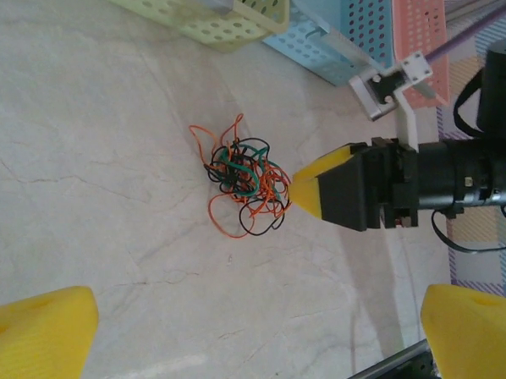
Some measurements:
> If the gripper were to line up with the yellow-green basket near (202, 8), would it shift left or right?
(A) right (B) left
(B) left
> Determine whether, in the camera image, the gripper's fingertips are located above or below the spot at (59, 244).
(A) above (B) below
(B) below
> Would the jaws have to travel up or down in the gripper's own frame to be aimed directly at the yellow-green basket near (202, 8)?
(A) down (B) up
(B) up
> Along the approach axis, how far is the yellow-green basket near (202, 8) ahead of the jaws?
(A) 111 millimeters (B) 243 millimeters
(B) 243 millimeters
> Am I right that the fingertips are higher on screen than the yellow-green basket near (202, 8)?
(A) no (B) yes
(A) no
